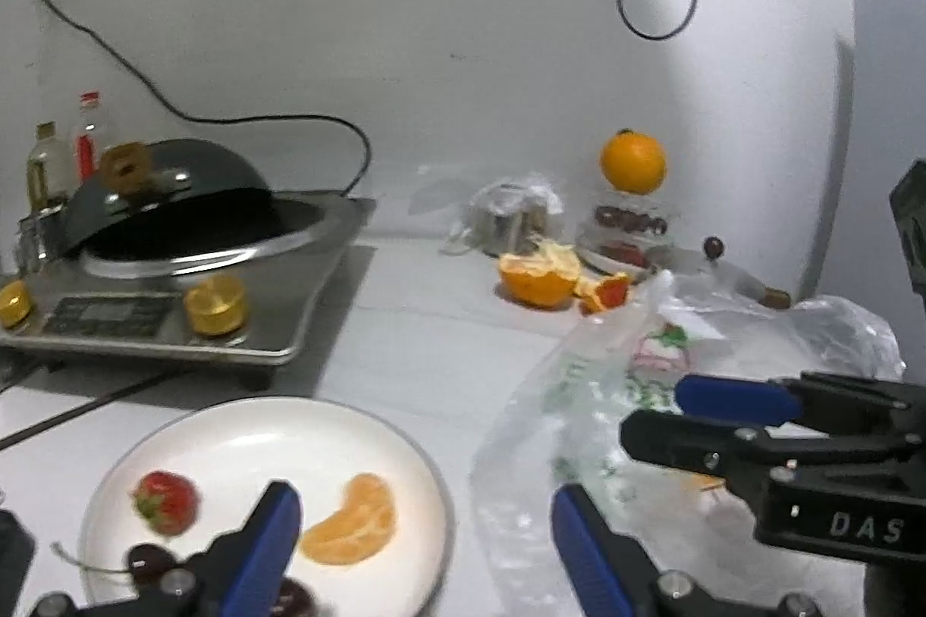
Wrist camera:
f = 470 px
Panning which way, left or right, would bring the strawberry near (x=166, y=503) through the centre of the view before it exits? Left
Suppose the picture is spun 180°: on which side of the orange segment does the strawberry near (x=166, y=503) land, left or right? Right
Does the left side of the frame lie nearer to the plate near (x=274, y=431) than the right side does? Yes
